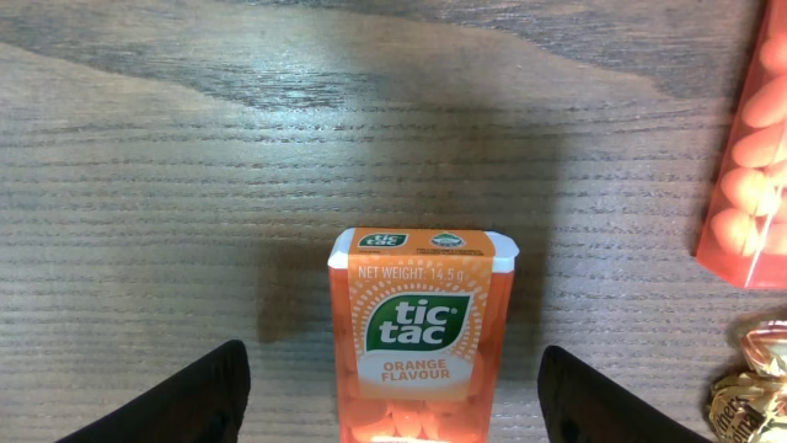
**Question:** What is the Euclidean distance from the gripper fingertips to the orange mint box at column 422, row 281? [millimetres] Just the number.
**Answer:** 30

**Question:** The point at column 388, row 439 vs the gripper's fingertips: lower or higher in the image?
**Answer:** lower

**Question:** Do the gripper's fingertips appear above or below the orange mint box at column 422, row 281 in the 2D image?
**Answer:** below

